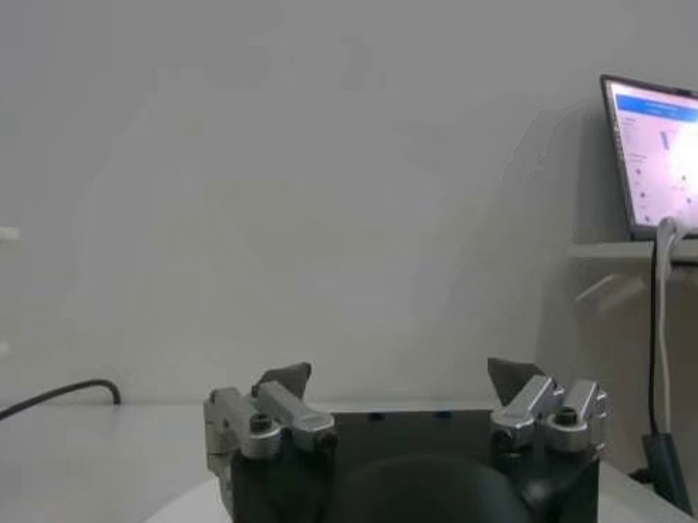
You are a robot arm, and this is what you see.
From the camera, how far is the point at column 680, row 239? Answer in inches.
18.1
Which object lies further away from the lens, the point at column 272, row 466 or the point at column 29, row 233?
point at column 29, row 233
Tell me whether the point at column 641, row 27 is closer to the camera than the point at column 186, row 363.
No
